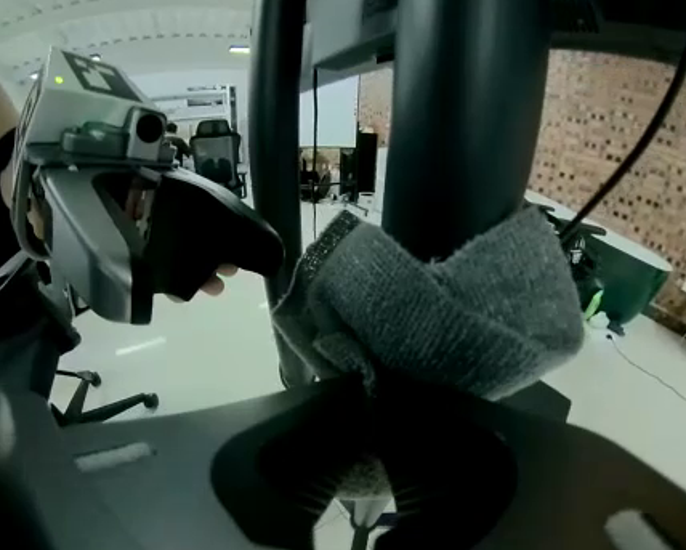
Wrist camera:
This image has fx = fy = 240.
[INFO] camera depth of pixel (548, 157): 156.7 cm
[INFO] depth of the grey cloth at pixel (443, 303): 9.2 cm
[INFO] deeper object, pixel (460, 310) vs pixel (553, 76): pixel (553, 76)
